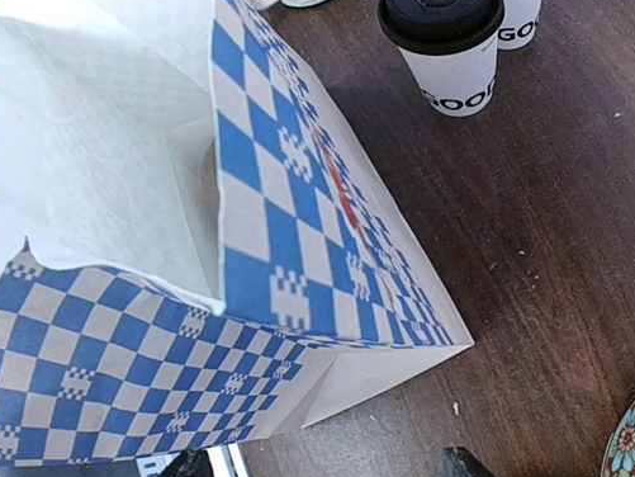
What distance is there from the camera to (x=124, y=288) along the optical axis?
0.409 feet

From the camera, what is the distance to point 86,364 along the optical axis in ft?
0.40

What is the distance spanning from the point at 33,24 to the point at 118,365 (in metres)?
0.23

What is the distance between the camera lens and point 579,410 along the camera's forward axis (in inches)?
9.78

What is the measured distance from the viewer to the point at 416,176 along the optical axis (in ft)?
1.14

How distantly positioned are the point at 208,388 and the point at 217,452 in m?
0.21

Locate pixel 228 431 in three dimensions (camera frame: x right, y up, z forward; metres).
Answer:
(-0.048, -0.104, 0.213)

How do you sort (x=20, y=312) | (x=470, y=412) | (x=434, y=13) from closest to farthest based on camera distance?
(x=20, y=312) < (x=434, y=13) < (x=470, y=412)

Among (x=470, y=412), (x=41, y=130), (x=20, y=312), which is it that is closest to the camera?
(x=20, y=312)

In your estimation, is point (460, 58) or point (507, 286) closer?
point (460, 58)

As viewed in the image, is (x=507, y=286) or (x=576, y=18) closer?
(x=507, y=286)

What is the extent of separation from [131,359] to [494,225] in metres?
0.27

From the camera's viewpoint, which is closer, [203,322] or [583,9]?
[203,322]

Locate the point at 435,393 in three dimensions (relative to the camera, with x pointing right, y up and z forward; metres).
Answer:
(0.086, -0.113, 0.293)

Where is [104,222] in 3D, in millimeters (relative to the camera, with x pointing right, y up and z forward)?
(-119, 9, 221)

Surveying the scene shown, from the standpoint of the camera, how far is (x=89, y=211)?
0.21 metres

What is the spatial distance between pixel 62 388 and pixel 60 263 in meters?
0.05

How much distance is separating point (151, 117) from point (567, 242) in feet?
1.11

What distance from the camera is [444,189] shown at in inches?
13.17

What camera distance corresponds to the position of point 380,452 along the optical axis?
0.29 metres

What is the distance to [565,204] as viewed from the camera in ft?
0.96

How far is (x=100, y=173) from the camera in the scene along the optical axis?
0.24m

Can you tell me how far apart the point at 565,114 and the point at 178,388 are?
0.34 meters
